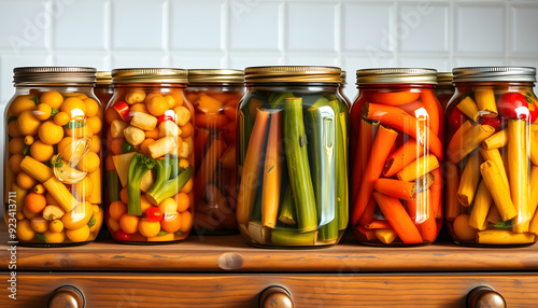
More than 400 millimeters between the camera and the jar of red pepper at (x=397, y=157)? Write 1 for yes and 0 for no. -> 1
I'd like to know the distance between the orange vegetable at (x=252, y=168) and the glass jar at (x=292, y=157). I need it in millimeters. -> 43 millimeters
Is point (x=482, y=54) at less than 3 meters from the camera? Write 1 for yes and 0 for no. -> 1
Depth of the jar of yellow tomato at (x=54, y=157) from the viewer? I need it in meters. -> 0.852 meters
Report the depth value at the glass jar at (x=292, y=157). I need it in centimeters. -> 83.9 centimeters
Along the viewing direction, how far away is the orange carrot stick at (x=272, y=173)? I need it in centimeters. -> 84.4 centimeters
